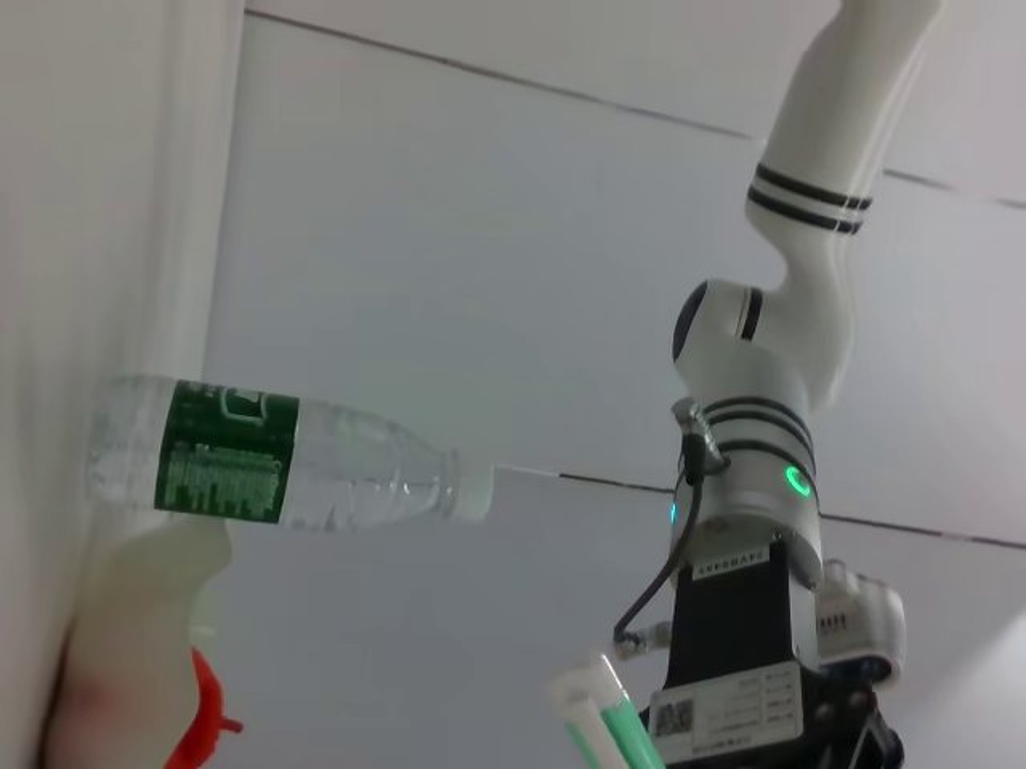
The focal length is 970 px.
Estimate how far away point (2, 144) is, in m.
0.23
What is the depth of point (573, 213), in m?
0.90
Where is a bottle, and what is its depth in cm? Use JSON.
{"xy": [177, 444], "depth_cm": 41.4}
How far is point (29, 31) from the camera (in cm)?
23.4
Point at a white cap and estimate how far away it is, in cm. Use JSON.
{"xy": [475, 481], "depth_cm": 46.1}
